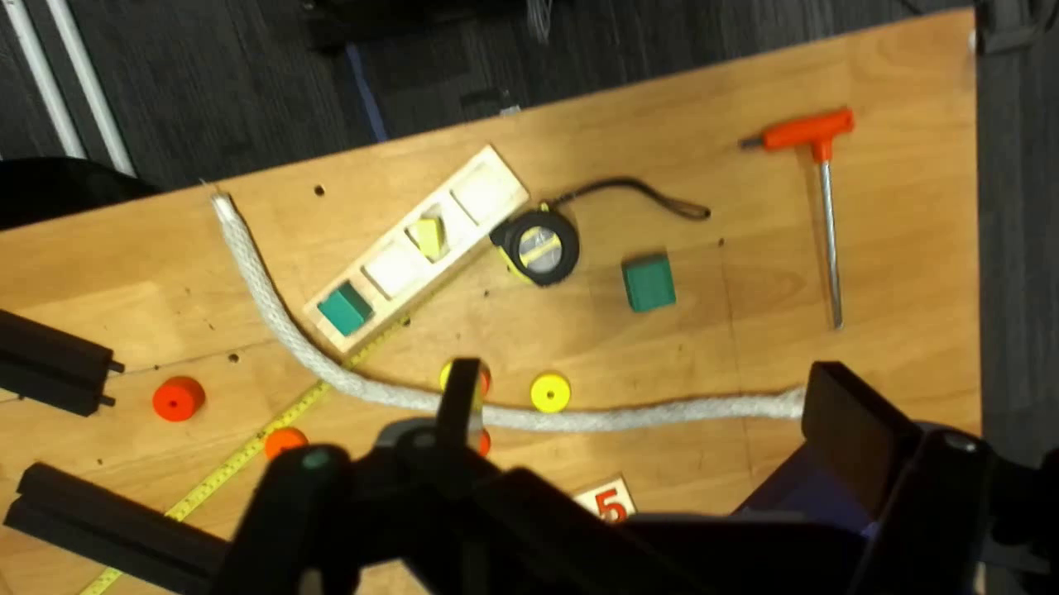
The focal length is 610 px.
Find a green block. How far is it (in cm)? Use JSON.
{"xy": [346, 309], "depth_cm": 51.2}
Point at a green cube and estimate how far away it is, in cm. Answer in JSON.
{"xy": [649, 283], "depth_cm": 51.8}
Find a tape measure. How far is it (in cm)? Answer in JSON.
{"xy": [542, 249], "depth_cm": 50.2}
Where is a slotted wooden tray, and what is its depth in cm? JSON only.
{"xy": [454, 215], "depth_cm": 52.1}
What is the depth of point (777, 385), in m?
0.577
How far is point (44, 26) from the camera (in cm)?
126.4
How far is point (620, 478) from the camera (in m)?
0.588
